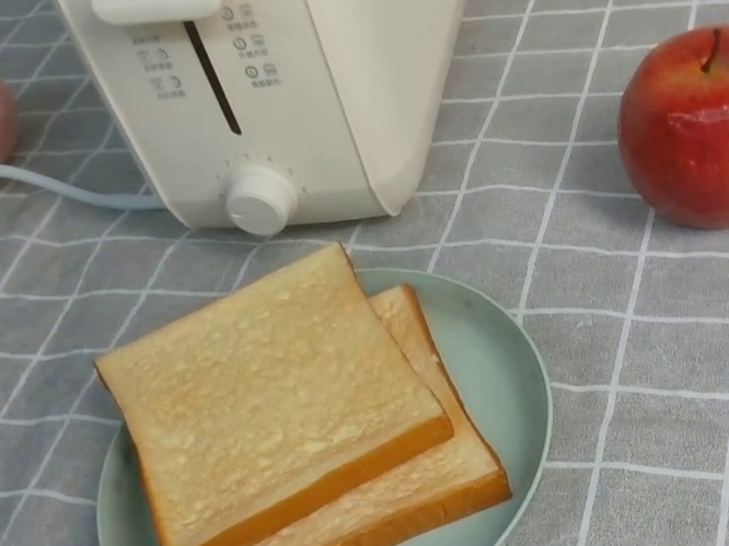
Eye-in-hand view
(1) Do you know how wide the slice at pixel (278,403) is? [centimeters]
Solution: 10.9 centimeters.
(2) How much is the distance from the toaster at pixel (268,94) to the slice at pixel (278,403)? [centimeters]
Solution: 13.6 centimeters.
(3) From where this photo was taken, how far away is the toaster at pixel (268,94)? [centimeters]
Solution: 42.2 centimeters.
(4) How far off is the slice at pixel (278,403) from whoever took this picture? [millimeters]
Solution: 387 millimeters.
